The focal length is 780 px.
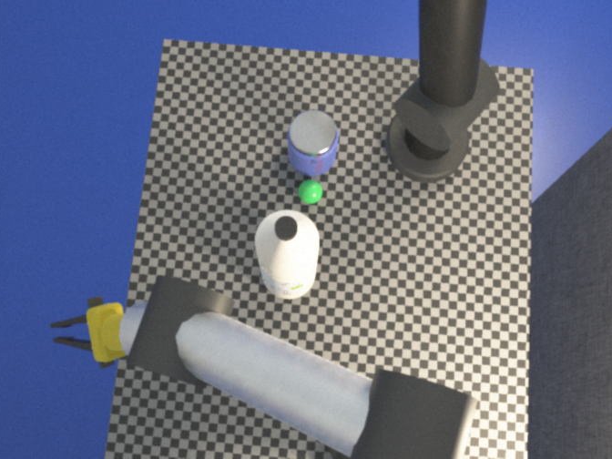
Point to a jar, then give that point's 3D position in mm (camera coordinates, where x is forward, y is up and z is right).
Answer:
[312,142], at (1236, 137, 11)

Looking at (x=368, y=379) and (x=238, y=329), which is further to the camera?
(x=238, y=329)

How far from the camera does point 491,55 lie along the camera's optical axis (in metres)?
2.406

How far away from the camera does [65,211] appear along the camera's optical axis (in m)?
2.272

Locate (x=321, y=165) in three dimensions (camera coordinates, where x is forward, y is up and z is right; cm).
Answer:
(128.6, 10.5, 2.6)

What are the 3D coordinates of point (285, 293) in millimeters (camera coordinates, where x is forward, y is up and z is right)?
(1235, -101, -32)

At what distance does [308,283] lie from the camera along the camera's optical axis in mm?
1222

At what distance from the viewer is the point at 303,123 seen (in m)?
1.243

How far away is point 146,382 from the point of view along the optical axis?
1.252 metres

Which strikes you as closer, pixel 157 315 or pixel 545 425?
pixel 157 315

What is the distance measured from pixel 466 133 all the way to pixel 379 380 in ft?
2.259

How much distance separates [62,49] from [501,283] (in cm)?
166.2

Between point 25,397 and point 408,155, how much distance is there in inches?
54.55

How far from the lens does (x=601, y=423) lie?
1.562 metres

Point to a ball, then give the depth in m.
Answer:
(310, 191), 1.291 m

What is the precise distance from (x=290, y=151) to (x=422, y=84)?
26.8cm

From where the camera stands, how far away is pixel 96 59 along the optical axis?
7.836ft

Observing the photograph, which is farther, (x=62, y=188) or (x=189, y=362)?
(x=62, y=188)

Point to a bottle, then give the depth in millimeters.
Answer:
(287,253), 1032 millimeters

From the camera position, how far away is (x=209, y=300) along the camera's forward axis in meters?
0.920
